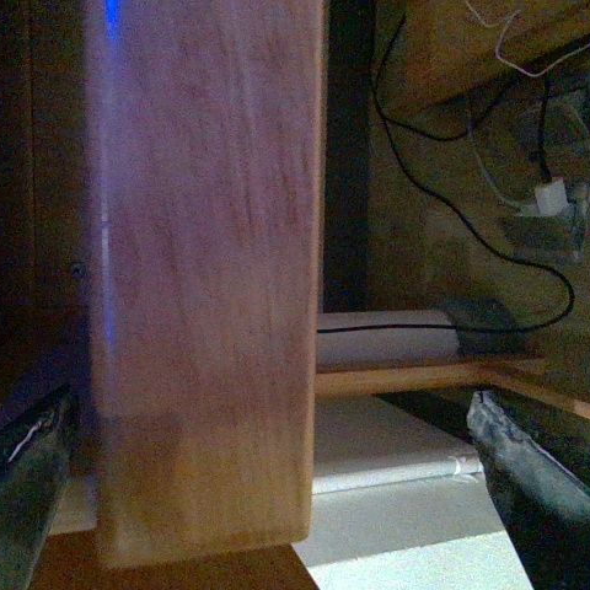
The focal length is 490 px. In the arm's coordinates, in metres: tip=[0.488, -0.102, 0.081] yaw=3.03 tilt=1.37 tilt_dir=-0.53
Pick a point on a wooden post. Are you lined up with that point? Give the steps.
Wooden post: at (199, 283)
Going straight down, the gripper lands at: (272, 405)
Error right in the picture: about 0.008 m, ignoring height (the point only appears left of the landing spot because of the viewpoint)
Error up in the picture: about 0.025 m
Picture right, in the arm's axes = (cos(yaw), sin(yaw)) = (cos(3.03), sin(3.03)) = (-0.994, 0.111)
Picture up, in the arm's axes = (-sin(yaw), cos(yaw)) = (-0.111, -0.994)
Move = error right * picture right + error up * picture up = 0.008 * (-0.994, 0.111) + 0.025 * (-0.111, -0.994) = (-0.011, -0.024) m
Goal = tip + move = (0.488, -0.102) + (-0.011, -0.024) = (0.477, -0.126) m
Length of the move = sqrt((-0.011)^2 + (-0.024)^2) = 0.026 m
Lined up (within 0.02 m)? 0.026 >= 0.02, so no
